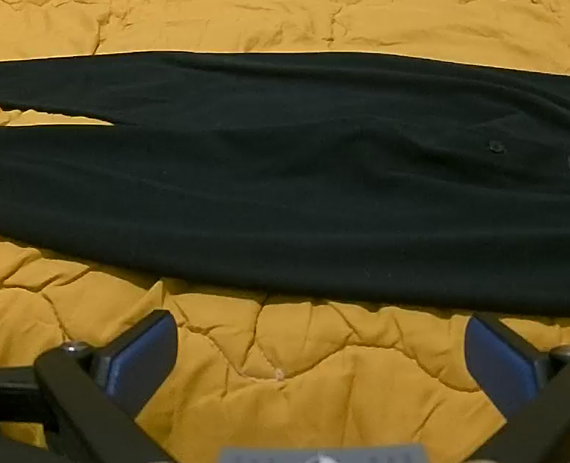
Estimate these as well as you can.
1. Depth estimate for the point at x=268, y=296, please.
about 300 mm
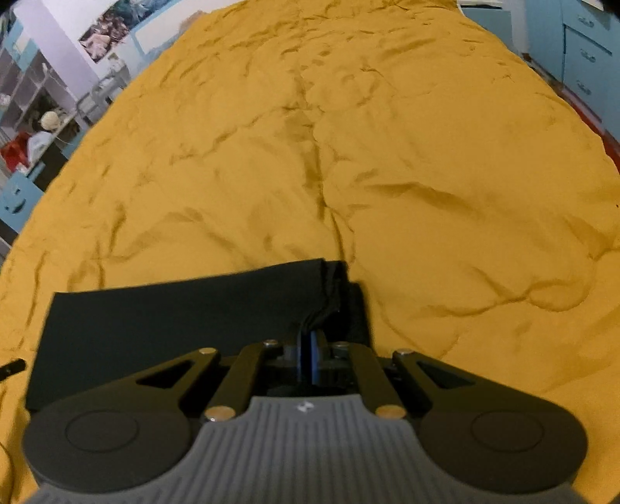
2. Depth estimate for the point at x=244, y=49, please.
about 740 mm
